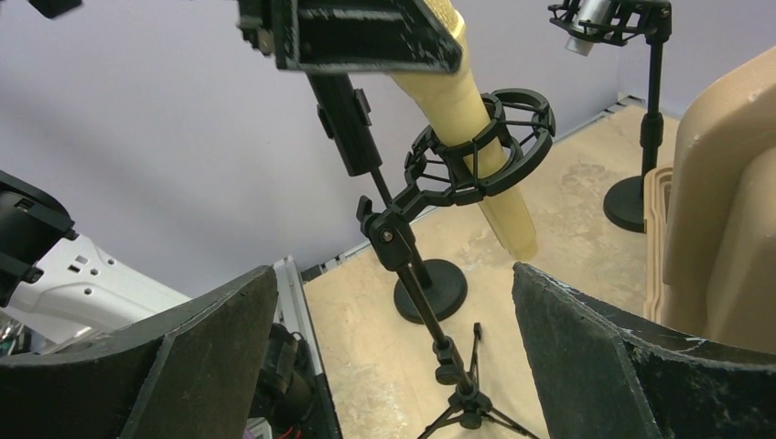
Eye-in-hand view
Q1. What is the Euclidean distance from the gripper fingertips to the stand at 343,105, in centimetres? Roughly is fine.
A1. 25

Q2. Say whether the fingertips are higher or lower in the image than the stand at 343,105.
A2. Lower

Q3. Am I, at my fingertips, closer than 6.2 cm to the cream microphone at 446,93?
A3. No

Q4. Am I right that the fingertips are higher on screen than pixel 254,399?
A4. Yes

